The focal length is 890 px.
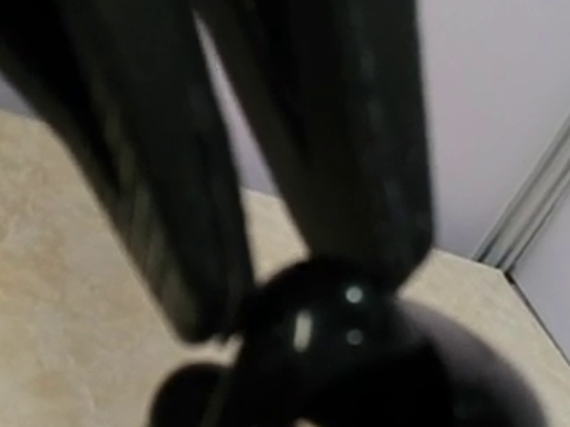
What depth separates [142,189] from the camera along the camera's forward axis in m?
0.072

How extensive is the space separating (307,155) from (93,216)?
1.869 ft

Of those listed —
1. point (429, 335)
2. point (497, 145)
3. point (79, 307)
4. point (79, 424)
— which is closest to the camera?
point (429, 335)

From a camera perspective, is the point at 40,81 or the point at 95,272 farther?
the point at 95,272

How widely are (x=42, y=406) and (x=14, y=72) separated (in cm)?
38.8

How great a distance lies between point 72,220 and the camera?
631 mm

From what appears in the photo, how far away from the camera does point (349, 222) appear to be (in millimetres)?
87

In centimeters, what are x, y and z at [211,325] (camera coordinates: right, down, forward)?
(-0.6, 0.9, 7.5)

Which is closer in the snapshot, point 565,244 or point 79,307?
point 79,307

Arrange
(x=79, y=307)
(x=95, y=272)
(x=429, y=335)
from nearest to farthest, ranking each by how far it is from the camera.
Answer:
(x=429, y=335)
(x=79, y=307)
(x=95, y=272)

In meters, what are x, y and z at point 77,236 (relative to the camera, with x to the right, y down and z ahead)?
(-0.146, 0.016, 0.616)

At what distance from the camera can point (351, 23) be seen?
3.10 inches

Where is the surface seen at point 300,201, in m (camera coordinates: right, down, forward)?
(0.002, -0.001, 0.102)

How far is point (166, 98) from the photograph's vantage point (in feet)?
0.235

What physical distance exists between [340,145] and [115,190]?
0.074 feet

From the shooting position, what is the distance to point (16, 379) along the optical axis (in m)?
0.466

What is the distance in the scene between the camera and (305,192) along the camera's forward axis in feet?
0.325

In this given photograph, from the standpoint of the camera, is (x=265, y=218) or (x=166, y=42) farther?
(x=265, y=218)

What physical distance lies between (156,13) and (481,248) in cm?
98.6

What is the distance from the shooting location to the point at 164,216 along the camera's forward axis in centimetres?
7.2

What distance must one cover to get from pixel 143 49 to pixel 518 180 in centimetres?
96.0

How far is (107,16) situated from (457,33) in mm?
828

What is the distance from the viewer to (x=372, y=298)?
0.081m
